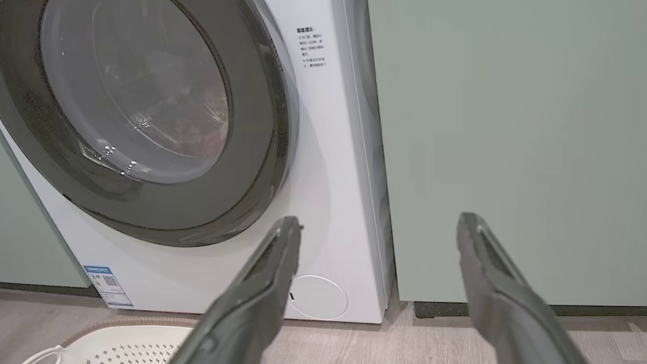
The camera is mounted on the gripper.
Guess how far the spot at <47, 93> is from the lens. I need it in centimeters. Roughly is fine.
64 cm.
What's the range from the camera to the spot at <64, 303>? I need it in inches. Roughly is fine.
41 in.
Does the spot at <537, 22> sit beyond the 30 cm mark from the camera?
Yes.
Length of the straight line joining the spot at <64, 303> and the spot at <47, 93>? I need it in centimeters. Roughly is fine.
62 cm.
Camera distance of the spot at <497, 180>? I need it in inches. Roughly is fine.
20 in.
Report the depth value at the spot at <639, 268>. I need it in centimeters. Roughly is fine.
53 cm.
